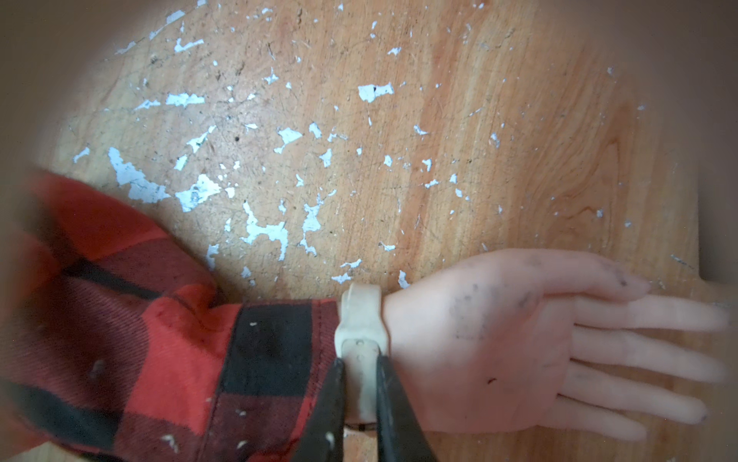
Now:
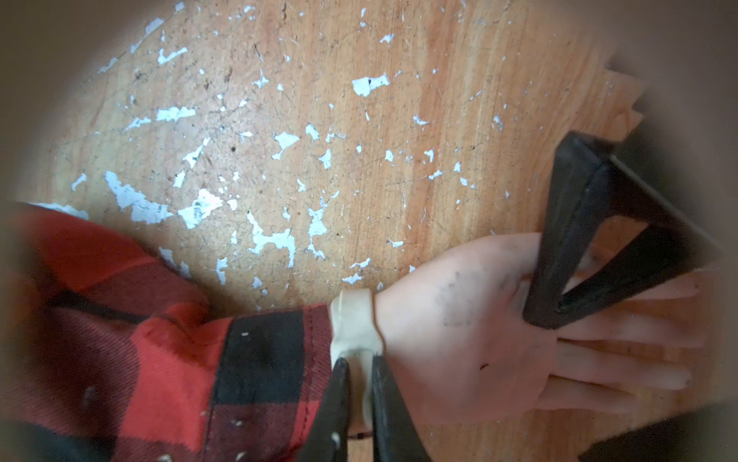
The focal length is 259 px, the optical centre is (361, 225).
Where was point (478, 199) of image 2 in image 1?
[472, 211]
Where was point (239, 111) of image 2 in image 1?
[246, 103]
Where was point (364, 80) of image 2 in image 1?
[370, 87]
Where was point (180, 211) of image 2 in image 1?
[177, 194]
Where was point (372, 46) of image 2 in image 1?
[380, 57]
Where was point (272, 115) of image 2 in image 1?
[278, 111]
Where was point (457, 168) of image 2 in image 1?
[453, 179]
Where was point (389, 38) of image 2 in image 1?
[396, 51]
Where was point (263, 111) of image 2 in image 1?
[269, 106]
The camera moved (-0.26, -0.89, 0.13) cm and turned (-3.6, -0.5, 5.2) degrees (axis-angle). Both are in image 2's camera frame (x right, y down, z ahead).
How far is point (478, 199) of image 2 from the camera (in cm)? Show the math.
Same point in image 1: (472, 211)
Lens distortion: small
Corrected for the turn = (472, 211) rotated by (3.6, 0.5, -5.2) degrees = (473, 184)
Parallax in y = 184 - 199 = -15 px
Pixels from centre = 184 - 225 = -41 px
Depth = (focal length * move down - pixels from centre * move ahead) / parallax = (259 * (-0.89) - (-41) * 0.13) / (-15) = (-230.51 - (-5.33)) / (-15) = -225.18 / (-15) = 15.0 cm
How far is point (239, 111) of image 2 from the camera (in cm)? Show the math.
Same point in image 1: (246, 103)
Lens distortion: small, but non-square pixels can throw off triangulation
Depth: about 14.0 cm
